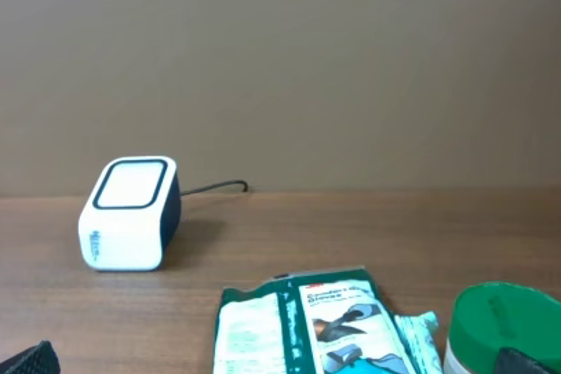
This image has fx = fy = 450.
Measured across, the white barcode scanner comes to 10.3 centimetres.
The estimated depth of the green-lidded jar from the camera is 25.5 centimetres.
